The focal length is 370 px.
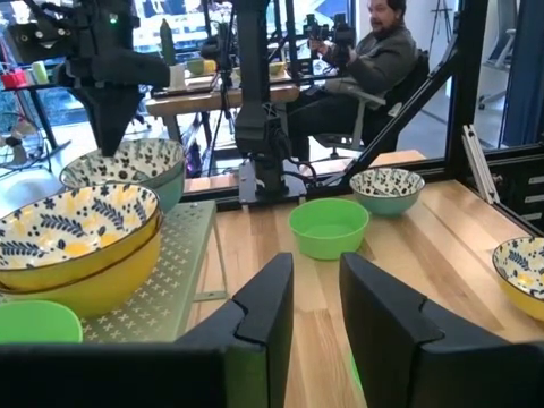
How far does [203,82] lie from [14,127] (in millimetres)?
2742

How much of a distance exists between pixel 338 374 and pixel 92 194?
27.9 cm

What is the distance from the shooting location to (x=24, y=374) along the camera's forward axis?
0.119ft

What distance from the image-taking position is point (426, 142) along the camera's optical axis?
9.850 feet

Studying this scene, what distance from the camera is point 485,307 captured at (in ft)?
1.332

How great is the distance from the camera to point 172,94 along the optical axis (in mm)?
1992

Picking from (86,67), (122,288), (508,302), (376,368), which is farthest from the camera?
(508,302)

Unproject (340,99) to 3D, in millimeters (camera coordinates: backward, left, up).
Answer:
(-2243, -422, 643)

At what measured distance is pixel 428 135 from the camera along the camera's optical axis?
3.137 meters

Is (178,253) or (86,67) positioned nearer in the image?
(178,253)

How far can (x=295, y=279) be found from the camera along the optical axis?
19.49 inches

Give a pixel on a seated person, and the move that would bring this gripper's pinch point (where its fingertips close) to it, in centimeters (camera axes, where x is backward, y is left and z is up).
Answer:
[373,51], offset (-199.6, -57.5, 90.2)

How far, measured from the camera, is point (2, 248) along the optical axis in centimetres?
25.0

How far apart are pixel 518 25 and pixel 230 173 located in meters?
2.720

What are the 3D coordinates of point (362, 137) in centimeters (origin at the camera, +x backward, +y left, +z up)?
(-232.0, -57.5, 42.1)

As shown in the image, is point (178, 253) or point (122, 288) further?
point (178, 253)

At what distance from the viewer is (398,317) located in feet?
0.215

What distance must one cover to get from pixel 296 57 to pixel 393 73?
701mm
